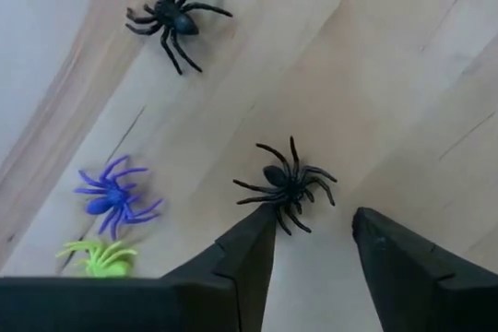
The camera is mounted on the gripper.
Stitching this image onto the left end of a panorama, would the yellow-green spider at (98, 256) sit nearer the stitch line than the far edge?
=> no
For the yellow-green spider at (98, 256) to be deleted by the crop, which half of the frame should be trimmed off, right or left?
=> left
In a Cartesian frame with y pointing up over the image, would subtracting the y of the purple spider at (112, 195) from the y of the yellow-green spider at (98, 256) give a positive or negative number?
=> negative
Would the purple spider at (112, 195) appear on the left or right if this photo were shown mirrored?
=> right
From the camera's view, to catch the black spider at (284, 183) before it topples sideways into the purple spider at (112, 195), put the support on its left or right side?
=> left
